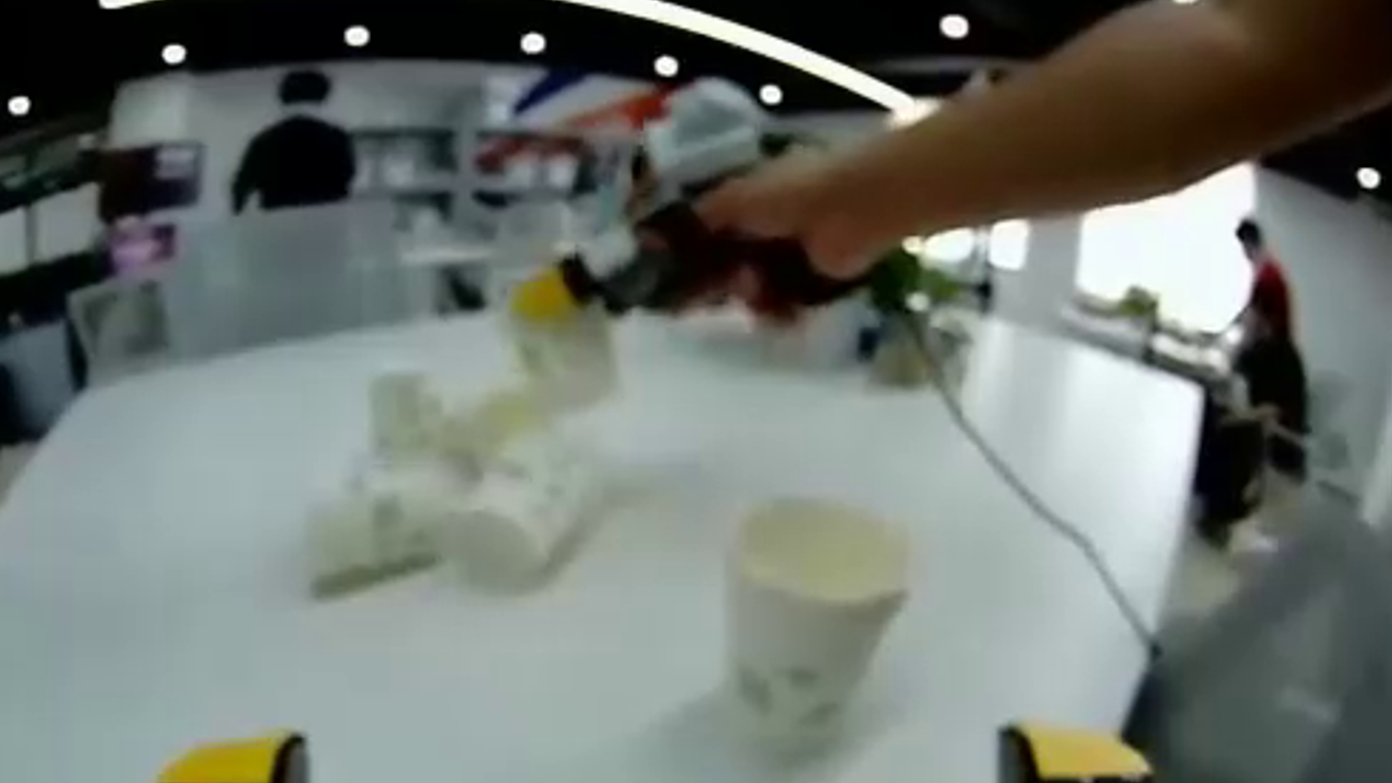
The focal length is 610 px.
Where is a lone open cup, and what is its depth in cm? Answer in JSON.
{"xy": [812, 613], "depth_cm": 19.1}
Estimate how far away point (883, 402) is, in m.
0.726
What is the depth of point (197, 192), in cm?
216.4
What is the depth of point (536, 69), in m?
4.665
